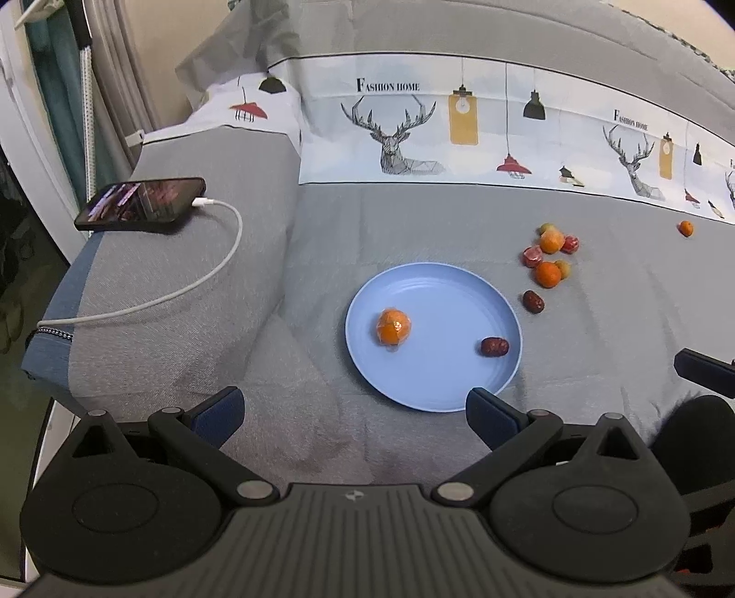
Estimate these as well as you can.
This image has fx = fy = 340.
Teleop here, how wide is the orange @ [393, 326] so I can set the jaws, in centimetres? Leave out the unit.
4
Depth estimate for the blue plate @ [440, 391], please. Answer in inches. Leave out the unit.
14
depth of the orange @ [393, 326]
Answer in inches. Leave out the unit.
14
